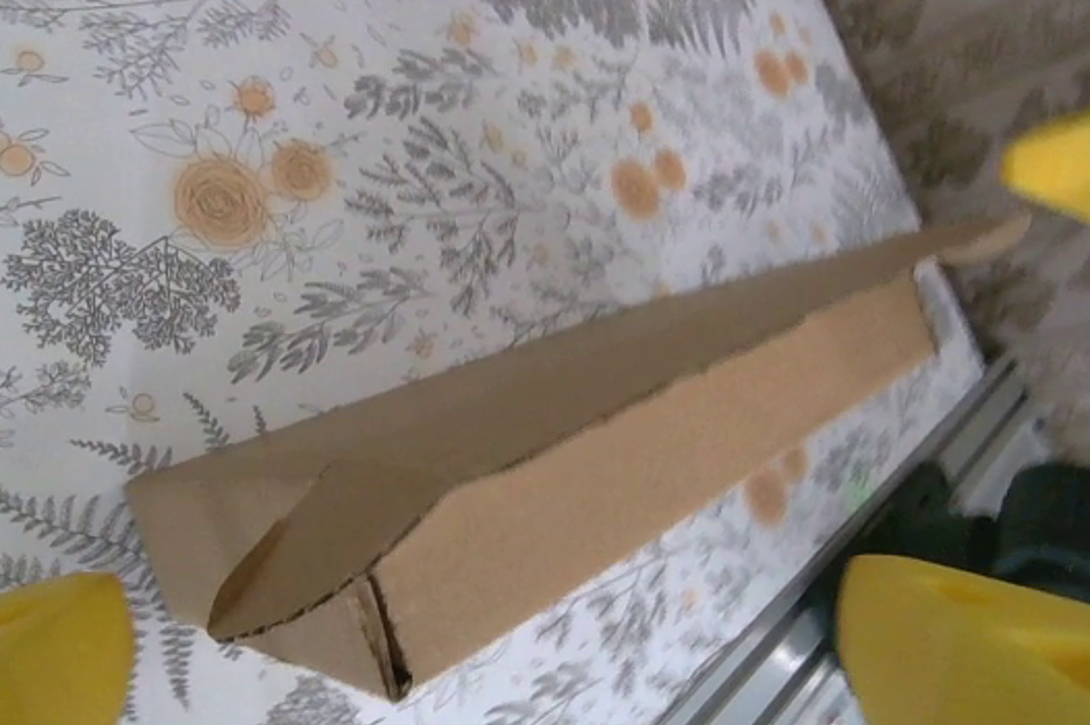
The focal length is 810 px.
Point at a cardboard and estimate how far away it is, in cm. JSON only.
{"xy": [423, 576], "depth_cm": 17.2}
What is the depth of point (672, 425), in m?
0.22
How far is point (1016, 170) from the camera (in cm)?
33.4
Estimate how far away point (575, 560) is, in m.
0.20
